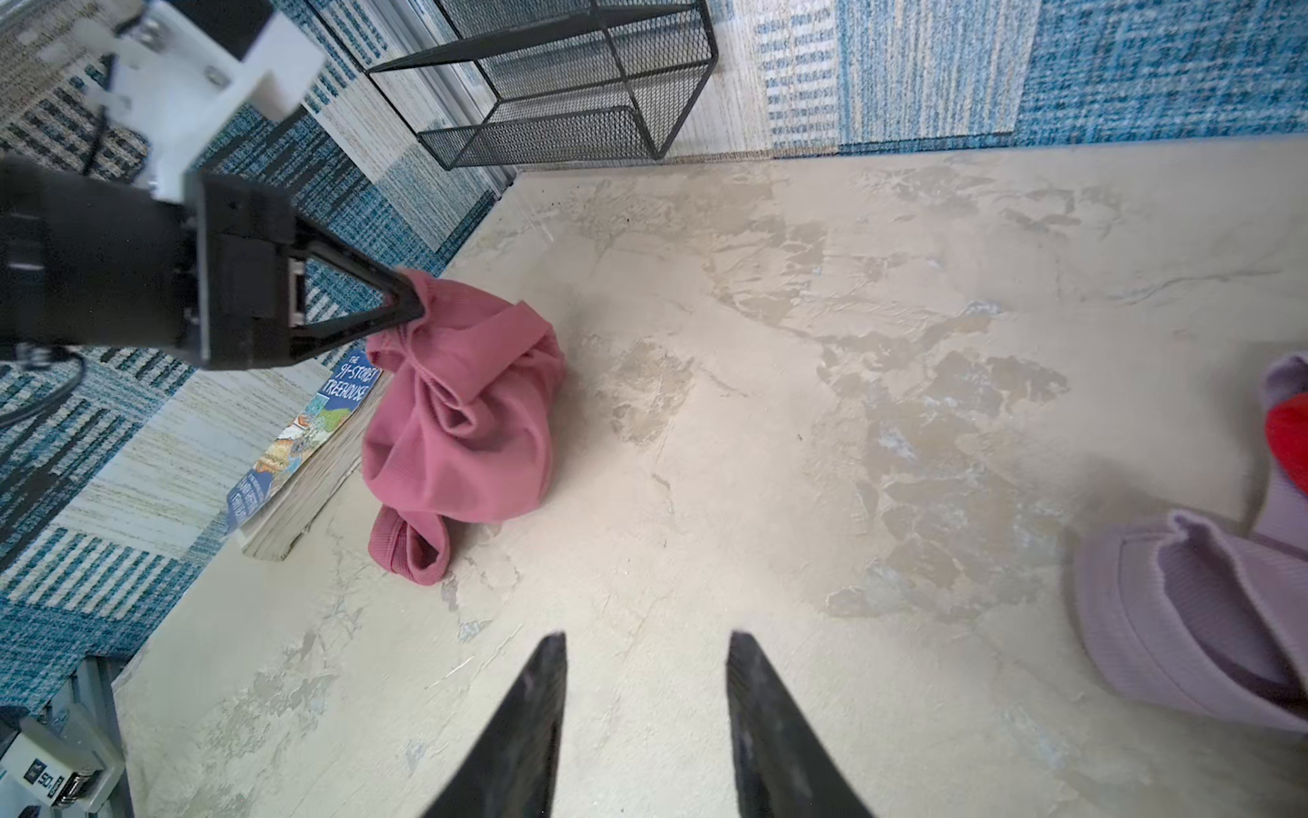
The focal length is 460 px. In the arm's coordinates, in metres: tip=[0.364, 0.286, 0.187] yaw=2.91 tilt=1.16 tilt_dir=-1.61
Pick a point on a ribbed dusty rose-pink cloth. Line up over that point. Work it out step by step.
Ribbed dusty rose-pink cloth: at (456, 438)
Spot straight below the gripper: (784, 730)
Gap right in the picture ≈ -0.161 m
Gap up in the picture ≈ 0.143 m
Picture right, in the arm's axes = (cos(yaw), sin(yaw)) = (cos(2.91), sin(2.91)) = (-0.973, 0.230)
Picture up, in the arm's axes = (-sin(yaw), cos(yaw)) = (-0.230, -0.973)
Move = gap right × picture right + gap up × picture up = -0.161 × (-0.973, 0.230) + 0.143 × (-0.230, -0.973) = (0.124, -0.176) m
New position = tip + move = (0.364, 0.286) + (0.124, -0.176) = (0.488, 0.110) m
Length of the move = √(0.124² + (-0.176)²) = 0.215 m
Lined up before moving (within 0.02 m)? 0.215 ≥ 0.02, so no
